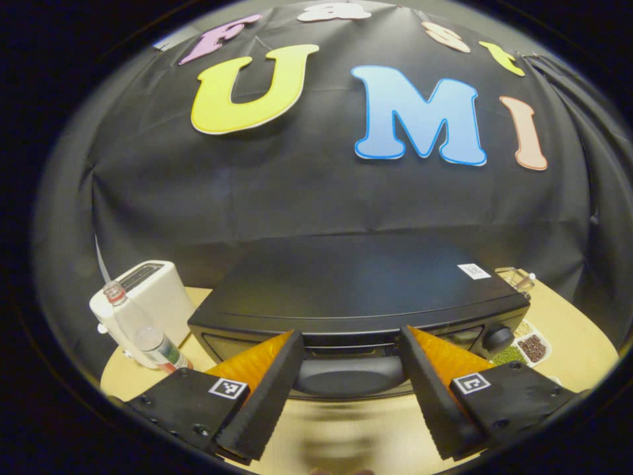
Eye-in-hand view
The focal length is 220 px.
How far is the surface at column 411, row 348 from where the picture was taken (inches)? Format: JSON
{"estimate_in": 4.1}
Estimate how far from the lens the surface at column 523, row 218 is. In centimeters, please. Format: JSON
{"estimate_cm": 40.5}
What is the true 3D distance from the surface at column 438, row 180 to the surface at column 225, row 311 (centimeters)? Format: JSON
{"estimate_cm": 49.7}
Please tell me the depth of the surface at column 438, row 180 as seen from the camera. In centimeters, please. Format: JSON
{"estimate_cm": 41.7}
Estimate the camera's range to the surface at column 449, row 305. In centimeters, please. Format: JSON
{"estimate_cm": 14.9}
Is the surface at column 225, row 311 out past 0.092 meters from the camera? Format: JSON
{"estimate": true}
